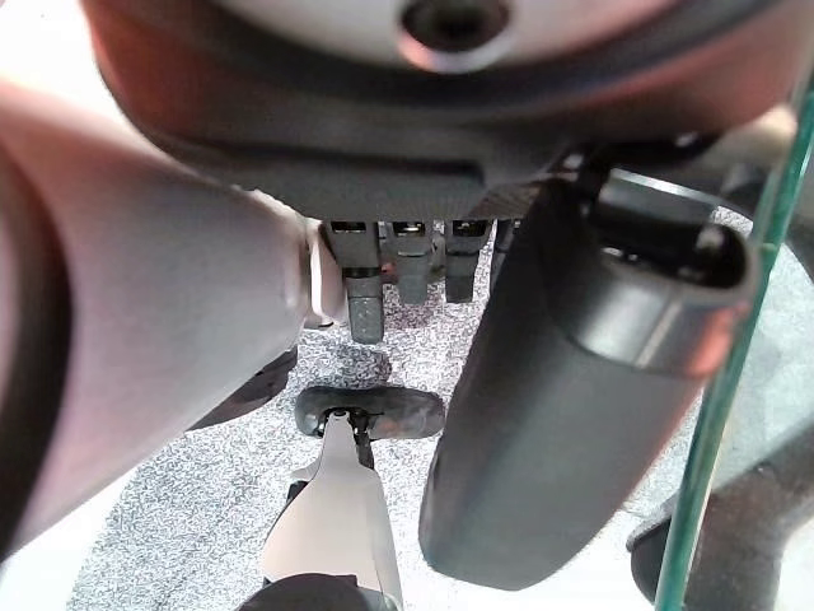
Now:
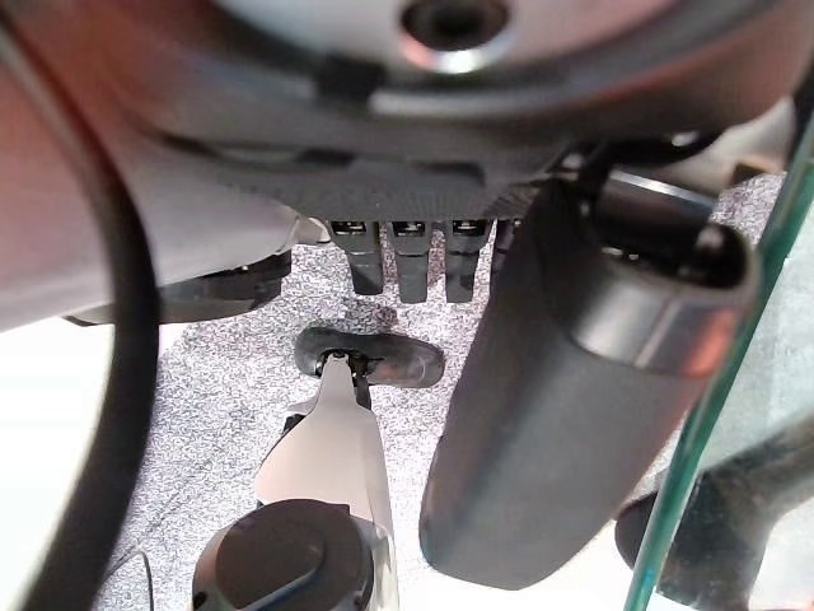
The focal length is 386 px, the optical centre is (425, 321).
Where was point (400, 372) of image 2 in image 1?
[401, 423]
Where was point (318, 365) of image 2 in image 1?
[320, 426]
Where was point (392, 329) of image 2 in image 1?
[390, 381]
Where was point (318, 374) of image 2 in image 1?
[320, 434]
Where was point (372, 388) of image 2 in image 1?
[374, 444]
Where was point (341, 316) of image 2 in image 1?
[338, 373]
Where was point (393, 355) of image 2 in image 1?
[393, 408]
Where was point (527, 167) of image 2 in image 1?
on the gripper
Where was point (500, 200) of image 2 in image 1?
on the gripper
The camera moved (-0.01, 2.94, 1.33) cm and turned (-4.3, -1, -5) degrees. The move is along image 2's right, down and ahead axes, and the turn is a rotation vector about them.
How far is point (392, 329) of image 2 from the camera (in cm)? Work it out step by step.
In image 1: (390, 381)
Lens distortion: small
With the camera's turn undone = (390, 381) rotated by (4.3, 1, 5) degrees = (393, 349)
Disparity in y = 349 - 329 = 20 px
Pixels from centre = 349 - 321 = 28 px
Depth = (focal length · move down - pixels from centre · move ahead) / disparity = (386 · 2.94 - 28 · 1.33) / 20 = (1134.84 - 37.24) / 20 = 1097.6 / 20 = 54.9 cm
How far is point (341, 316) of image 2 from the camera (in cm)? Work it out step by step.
In image 1: (338, 373)
Lens distortion: small
With the camera's turn undone = (338, 373) rotated by (4.3, 1, 5) degrees = (343, 336)
Disparity in y = 336 - 316 = 20 px
Pixels from centre = 336 - 321 = 15 px
Depth = (focal length · move down - pixels from centre · move ahead) / disparity = (386 · 2.94 - 15 · 1.33) / 20 = (1134.84 - 19.95) / 20 = 1114.89 / 20 = 55.7 cm
